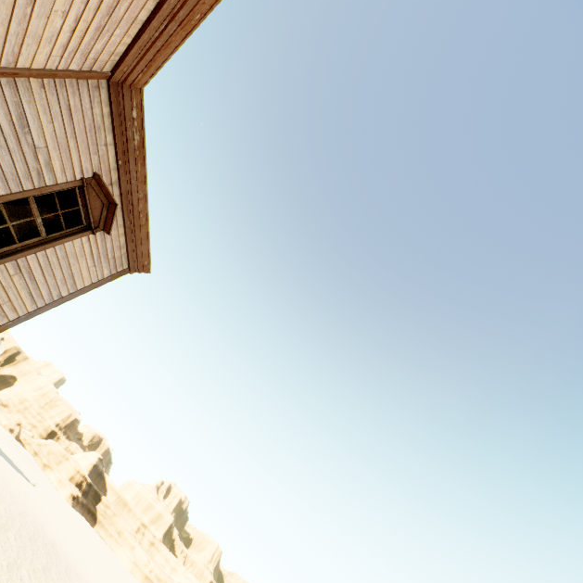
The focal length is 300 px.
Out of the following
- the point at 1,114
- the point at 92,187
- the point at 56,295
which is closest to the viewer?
the point at 1,114

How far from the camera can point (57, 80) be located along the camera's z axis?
4.35 metres

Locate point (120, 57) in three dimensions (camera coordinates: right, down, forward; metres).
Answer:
(-2.58, -3.53, 4.45)

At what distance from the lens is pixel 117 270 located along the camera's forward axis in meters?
7.48

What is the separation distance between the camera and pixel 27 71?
3.93m

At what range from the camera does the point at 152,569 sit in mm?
71709

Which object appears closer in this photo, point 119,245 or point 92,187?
point 92,187

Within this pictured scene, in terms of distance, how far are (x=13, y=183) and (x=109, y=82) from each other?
7.24ft

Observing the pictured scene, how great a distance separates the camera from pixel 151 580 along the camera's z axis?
68.6 metres

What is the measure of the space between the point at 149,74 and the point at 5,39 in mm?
1897

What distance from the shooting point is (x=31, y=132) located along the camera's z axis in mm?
4461

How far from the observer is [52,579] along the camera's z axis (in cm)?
1616

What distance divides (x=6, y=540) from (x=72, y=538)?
2647 centimetres

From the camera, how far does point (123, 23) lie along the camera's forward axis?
12.5ft

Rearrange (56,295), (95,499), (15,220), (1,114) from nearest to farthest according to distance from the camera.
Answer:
(1,114), (56,295), (15,220), (95,499)

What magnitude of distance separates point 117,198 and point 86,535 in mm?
65921

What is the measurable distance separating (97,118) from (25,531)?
26.5 m

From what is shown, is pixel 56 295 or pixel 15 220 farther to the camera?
pixel 15 220

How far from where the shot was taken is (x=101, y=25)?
12.1 ft

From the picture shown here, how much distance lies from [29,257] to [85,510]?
9720 cm

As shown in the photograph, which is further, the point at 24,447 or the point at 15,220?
the point at 24,447

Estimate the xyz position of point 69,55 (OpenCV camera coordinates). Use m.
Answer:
(-2.99, -3.19, 4.00)

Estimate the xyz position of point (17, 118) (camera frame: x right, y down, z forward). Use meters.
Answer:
(-3.92, -2.47, 4.23)
